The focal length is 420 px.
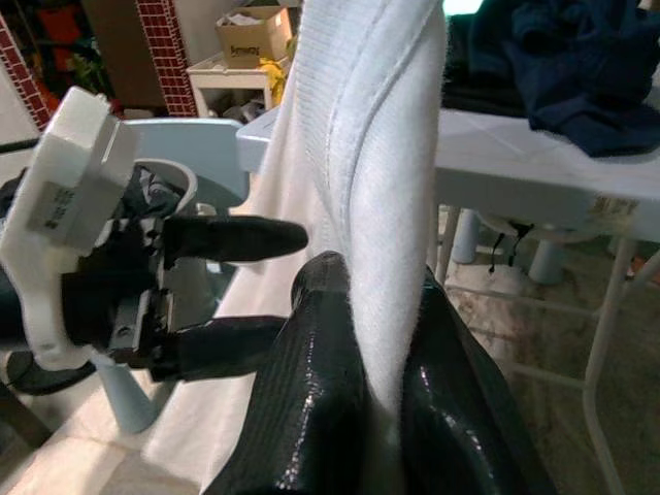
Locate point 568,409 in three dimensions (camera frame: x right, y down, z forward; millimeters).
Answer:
(545, 382, 946)

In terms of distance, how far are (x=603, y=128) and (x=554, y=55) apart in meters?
0.108

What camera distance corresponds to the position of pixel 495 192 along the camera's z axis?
0.395 meters

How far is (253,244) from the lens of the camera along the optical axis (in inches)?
9.63

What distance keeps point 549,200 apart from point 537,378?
79.5 cm

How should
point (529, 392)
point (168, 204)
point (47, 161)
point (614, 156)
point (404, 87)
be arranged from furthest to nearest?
point (529, 392) → point (168, 204) → point (614, 156) → point (47, 161) → point (404, 87)

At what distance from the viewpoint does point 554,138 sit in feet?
1.424

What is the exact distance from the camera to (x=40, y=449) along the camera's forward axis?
100.2 cm

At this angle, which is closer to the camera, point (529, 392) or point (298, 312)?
point (298, 312)

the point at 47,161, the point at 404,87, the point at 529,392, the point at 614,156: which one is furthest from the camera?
the point at 529,392

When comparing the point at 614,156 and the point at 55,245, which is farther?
the point at 614,156

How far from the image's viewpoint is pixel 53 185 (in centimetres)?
13.5

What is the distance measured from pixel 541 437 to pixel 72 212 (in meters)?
1.037

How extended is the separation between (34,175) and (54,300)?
0.051 m

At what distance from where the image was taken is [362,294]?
61mm

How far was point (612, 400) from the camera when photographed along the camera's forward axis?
37.90 inches

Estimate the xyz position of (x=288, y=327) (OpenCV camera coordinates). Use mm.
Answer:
(-7, 14, 67)

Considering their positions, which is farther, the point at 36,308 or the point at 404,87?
the point at 36,308

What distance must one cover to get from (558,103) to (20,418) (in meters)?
1.200

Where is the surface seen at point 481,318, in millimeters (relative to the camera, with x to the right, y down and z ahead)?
(434, 218, 1192)

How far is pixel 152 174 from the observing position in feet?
2.608

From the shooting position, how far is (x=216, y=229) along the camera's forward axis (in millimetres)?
237

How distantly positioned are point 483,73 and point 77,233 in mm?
485
